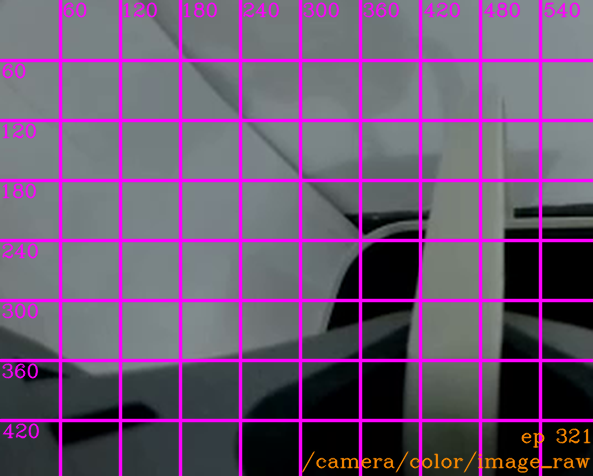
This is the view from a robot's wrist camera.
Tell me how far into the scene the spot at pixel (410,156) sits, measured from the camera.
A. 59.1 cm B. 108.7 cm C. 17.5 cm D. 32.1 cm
D. 32.1 cm
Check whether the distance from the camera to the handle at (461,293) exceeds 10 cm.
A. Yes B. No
B. No
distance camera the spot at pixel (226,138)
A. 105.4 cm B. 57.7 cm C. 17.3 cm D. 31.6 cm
D. 31.6 cm
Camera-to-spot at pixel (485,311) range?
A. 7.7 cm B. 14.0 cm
A. 7.7 cm
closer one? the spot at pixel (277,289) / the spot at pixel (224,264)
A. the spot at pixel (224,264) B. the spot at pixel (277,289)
A. the spot at pixel (224,264)
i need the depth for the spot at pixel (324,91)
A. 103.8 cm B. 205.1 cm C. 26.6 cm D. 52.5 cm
C. 26.6 cm
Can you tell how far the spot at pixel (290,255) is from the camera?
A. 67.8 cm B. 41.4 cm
B. 41.4 cm
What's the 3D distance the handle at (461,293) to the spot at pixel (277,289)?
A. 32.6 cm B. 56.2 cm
A. 32.6 cm
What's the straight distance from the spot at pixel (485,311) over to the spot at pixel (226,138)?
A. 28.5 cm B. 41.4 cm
A. 28.5 cm
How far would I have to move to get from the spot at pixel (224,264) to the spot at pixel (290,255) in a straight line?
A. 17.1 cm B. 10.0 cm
B. 10.0 cm
